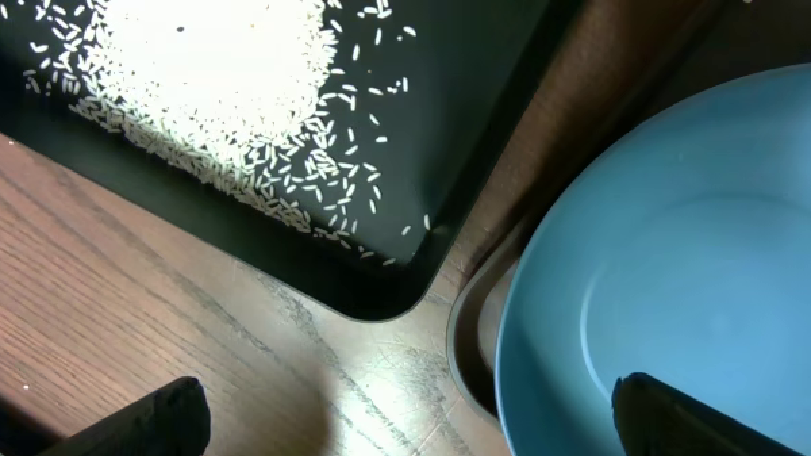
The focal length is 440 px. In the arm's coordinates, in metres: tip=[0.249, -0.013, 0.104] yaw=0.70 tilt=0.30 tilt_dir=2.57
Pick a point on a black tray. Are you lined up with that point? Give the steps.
Black tray: at (480, 49)
Spot straight below the gripper: (423, 294)
Gap right in the image: about 0.021 m
Gap up in the image: about 0.099 m
Image right, in the arm's axes = (cos(yaw), sin(yaw)) = (cos(0.70), sin(0.70)) = (0.765, 0.644)
Image up, in the arm's axes = (-sin(yaw), cos(yaw)) = (-0.644, 0.765)
Move = gap right * image right + gap up * image up = 0.021 * (0.765, 0.644) + 0.099 * (-0.644, 0.765) = (-0.048, 0.089) m
New position = tip + move = (0.249, -0.013) + (-0.048, 0.089) = (0.201, 0.076) m
Length of the move = sqrt((-0.048)^2 + 0.089^2) = 0.101 m
Lined up (within 0.02 m)? 0.101 >= 0.02, so no
